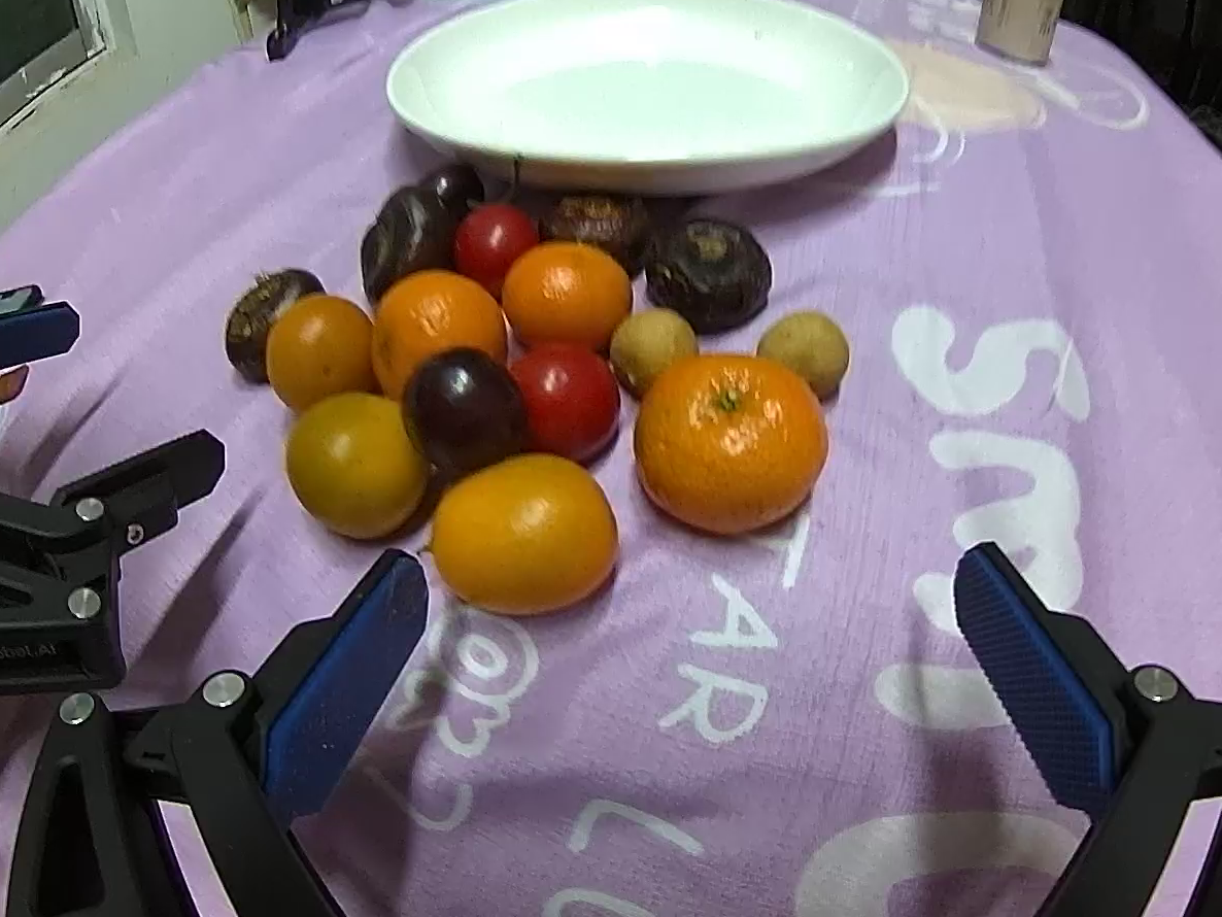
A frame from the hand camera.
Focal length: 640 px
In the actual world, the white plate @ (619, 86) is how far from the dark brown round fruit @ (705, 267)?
174 mm
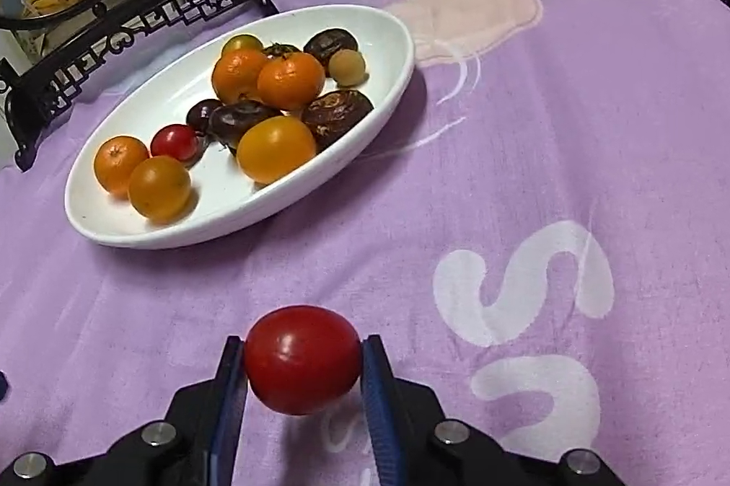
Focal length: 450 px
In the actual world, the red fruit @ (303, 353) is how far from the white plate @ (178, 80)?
329 mm
